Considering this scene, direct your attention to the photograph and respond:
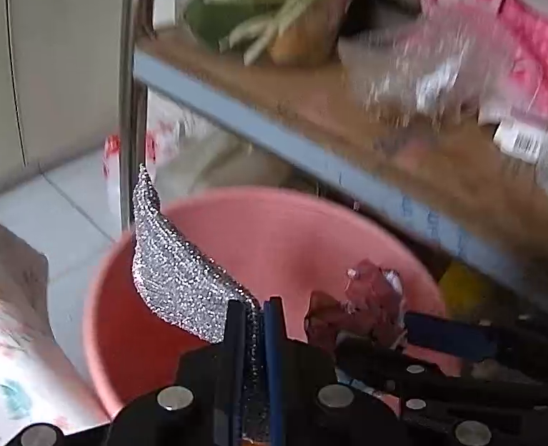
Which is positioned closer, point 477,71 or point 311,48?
point 477,71

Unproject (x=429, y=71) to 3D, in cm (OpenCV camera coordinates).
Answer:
(12.8, -12.3, 33.1)

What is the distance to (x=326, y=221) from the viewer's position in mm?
331

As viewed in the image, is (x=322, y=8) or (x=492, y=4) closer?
(x=322, y=8)

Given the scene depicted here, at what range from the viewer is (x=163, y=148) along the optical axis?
82.5 cm

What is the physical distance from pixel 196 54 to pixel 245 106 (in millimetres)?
93

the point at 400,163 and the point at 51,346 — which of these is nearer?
the point at 51,346

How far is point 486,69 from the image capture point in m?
0.327

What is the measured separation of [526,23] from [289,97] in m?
0.334

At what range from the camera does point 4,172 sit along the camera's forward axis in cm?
89.2

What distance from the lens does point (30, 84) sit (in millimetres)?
827

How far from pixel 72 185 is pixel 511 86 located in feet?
3.171

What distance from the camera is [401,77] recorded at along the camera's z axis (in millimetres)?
339

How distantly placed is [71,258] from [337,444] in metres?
0.904

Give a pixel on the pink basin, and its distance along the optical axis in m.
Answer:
(281, 232), 0.342 m

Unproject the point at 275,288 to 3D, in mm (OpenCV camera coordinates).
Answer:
(1, 55, 369)

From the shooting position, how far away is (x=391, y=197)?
35.8 centimetres

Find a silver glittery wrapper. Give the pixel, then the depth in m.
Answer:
[177,271], 0.144 m

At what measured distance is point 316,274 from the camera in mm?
353
